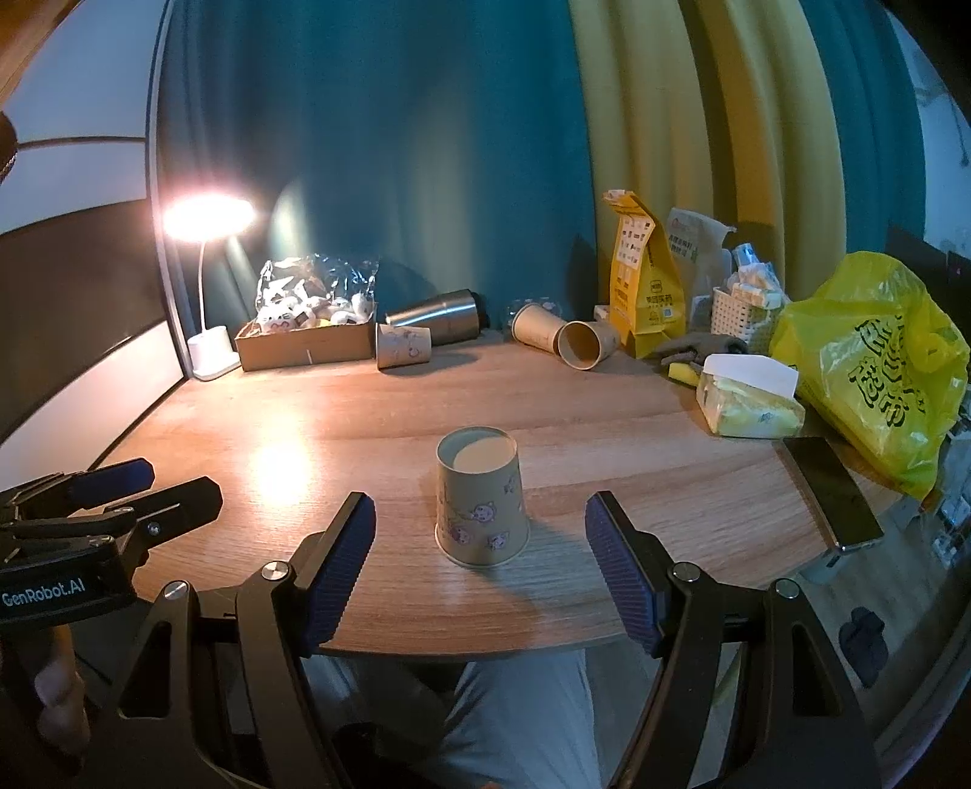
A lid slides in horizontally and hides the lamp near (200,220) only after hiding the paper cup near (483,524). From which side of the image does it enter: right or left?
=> Right.
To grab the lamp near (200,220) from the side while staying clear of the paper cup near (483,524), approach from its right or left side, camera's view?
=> Left.
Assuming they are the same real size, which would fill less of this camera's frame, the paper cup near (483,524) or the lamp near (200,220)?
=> The lamp.
